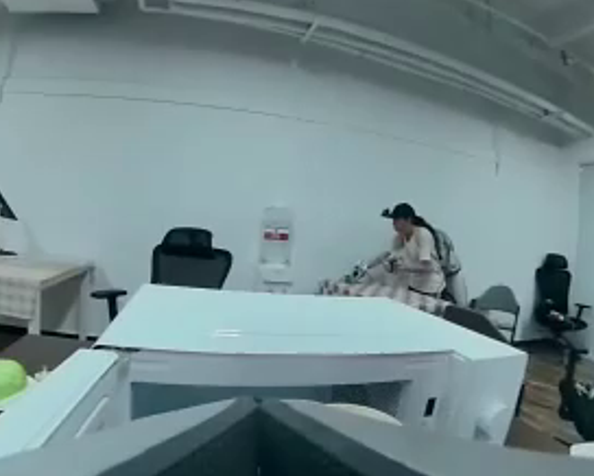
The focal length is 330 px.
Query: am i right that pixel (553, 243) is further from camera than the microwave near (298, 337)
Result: yes
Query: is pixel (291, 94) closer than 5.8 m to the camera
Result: yes
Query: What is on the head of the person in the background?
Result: A dark cap
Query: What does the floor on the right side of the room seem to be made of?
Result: Wood or wood-look planks
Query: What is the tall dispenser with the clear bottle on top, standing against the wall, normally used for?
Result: It is used for dispensing drinking water.
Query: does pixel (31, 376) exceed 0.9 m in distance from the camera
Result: no
